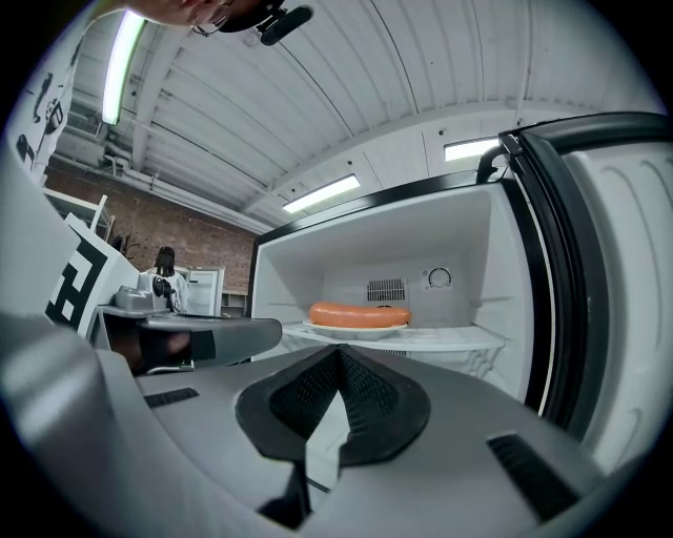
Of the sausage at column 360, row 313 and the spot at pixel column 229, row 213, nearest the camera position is the sausage at column 360, row 313.
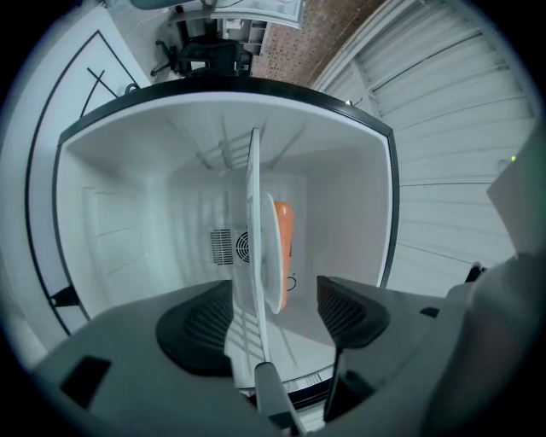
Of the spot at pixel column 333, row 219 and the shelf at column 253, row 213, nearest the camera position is the shelf at column 253, row 213.
